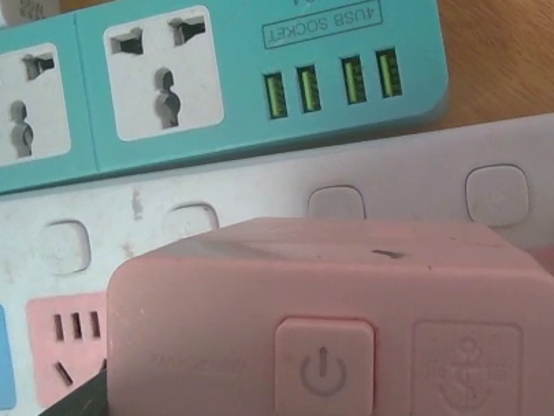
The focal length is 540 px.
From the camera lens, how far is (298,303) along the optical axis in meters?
0.068

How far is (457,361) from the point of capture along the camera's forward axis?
0.208 ft

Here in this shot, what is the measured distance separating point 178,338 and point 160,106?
0.331ft

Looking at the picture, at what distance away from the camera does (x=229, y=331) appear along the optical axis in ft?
0.229

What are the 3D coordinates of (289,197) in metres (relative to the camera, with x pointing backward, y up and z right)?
(-0.146, 0.003, 0.004)

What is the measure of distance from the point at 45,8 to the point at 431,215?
0.149 m

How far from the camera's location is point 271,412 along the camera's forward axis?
0.069m

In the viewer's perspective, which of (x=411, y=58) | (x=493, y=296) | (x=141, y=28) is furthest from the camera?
(x=141, y=28)

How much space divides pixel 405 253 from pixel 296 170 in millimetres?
73

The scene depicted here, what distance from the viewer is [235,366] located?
70 mm

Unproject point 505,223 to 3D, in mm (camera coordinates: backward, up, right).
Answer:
(-129, -4, 57)

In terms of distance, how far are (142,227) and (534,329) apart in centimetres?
12.1

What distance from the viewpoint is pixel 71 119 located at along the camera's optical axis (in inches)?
6.49

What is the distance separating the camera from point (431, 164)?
0.135 meters

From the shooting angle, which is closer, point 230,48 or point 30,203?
point 230,48

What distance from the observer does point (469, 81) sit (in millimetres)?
157

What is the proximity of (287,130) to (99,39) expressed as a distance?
0.063m

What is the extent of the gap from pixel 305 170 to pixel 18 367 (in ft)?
0.361

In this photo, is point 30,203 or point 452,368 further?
point 30,203

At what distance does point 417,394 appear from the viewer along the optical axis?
65 mm

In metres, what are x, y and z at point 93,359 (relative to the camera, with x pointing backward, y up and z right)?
(-0.168, -0.045, -0.054)

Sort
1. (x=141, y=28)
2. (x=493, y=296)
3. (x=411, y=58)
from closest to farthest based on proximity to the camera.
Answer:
(x=493, y=296)
(x=411, y=58)
(x=141, y=28)

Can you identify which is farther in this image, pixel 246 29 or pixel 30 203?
pixel 30 203
